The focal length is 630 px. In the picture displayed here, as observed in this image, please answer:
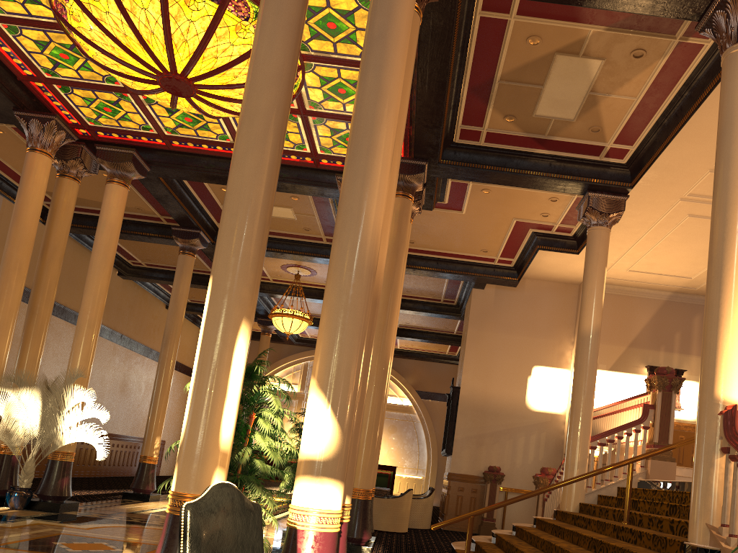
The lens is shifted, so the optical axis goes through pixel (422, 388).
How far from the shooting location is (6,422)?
29.6 feet

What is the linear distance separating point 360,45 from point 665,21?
11.2 feet

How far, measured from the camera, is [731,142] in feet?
18.2

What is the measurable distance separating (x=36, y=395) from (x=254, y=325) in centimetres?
1560

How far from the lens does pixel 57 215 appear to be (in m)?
10.2

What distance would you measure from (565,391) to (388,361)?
7.24 m

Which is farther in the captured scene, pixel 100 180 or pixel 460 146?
pixel 100 180

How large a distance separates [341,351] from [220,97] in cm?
542

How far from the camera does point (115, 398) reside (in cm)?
1926

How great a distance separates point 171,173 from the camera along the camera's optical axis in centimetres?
1100

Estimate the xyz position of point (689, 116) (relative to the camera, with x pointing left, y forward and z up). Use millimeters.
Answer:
(-3273, 7675, 3331)

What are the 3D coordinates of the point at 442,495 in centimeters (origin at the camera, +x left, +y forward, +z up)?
(-65, 1619, -277)

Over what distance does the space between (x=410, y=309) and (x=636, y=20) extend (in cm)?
1212

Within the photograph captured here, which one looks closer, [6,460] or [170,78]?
[170,78]

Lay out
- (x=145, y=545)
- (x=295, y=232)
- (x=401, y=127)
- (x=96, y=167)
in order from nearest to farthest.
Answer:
(x=401, y=127) → (x=145, y=545) → (x=96, y=167) → (x=295, y=232)

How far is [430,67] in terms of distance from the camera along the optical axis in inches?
287

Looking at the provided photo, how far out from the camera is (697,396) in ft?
49.4

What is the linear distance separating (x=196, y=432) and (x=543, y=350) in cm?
1208

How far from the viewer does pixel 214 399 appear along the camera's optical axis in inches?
168

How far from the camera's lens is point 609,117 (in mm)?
8353

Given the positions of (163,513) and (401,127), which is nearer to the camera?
(401,127)

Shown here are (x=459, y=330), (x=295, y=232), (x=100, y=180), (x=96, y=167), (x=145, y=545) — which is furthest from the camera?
(x=459, y=330)

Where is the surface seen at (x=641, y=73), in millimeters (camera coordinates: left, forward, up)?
(-2584, 7416, 3731)
